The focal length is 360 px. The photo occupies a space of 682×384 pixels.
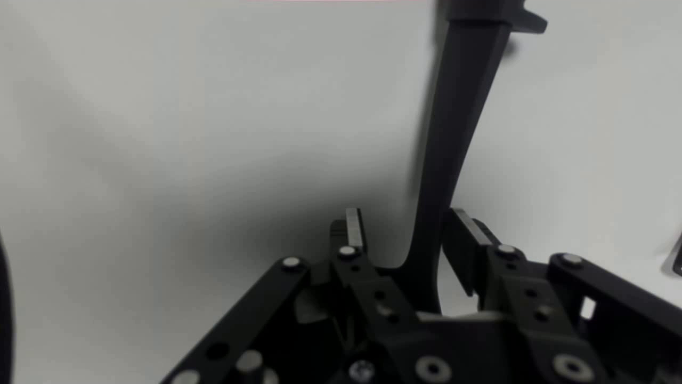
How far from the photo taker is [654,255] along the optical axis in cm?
19.6

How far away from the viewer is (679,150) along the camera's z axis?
0.17m

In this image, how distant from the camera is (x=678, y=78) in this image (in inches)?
6.32

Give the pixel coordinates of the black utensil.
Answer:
(458, 106)
